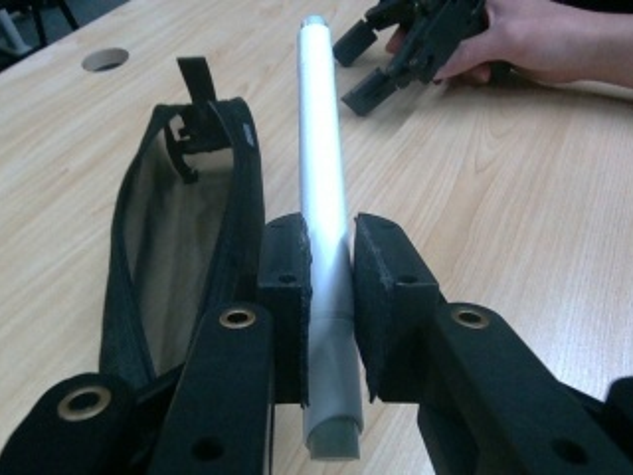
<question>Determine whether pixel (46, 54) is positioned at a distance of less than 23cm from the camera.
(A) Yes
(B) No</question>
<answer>(B)</answer>
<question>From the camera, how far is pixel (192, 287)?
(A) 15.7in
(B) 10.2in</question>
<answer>(B)</answer>
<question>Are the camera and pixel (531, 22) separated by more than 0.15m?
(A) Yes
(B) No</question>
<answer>(A)</answer>
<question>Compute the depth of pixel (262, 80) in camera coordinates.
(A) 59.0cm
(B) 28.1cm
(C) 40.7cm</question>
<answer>(C)</answer>
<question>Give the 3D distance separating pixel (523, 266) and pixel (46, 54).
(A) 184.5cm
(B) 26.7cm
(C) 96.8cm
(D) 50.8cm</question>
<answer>(D)</answer>
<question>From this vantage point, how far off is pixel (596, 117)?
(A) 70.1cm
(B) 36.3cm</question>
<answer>(B)</answer>
